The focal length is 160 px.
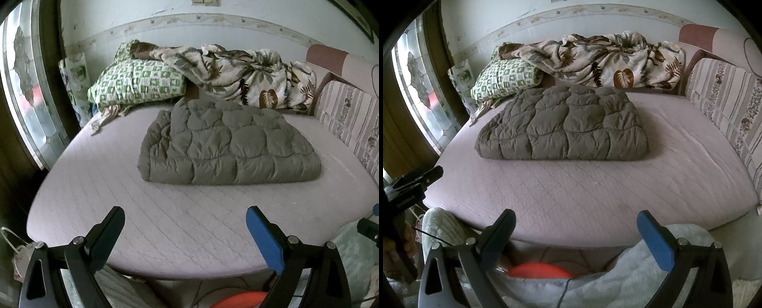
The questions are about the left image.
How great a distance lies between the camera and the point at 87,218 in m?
0.292

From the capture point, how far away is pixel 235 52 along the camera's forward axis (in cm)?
75.2

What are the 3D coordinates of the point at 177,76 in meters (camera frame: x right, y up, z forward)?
(-0.052, 0.360, 0.656)

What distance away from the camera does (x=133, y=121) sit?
67.1 centimetres

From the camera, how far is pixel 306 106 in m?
0.709

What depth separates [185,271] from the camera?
22.9cm

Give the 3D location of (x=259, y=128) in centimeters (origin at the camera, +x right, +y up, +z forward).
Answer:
(18.8, 7.0, 38.3)

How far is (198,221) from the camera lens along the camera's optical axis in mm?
300

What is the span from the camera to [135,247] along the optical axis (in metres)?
0.256

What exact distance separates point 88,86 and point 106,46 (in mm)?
313

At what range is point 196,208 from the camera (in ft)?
1.070

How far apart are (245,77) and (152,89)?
489 mm

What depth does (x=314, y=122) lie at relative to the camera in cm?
70.3

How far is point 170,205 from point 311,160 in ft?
1.313

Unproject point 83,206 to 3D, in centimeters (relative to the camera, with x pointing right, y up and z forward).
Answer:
(-27.7, -13.3, 31.9)

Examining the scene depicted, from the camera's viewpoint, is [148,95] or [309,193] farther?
[148,95]

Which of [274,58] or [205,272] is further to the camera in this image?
[274,58]

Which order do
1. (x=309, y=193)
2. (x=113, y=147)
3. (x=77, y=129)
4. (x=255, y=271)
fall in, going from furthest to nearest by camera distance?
(x=77, y=129)
(x=113, y=147)
(x=309, y=193)
(x=255, y=271)

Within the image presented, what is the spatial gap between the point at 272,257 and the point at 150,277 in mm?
284

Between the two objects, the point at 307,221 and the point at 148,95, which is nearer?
the point at 307,221

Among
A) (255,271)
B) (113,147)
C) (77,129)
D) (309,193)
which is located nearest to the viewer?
(255,271)

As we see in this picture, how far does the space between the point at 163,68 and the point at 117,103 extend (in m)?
0.294

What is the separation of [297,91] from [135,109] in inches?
37.47
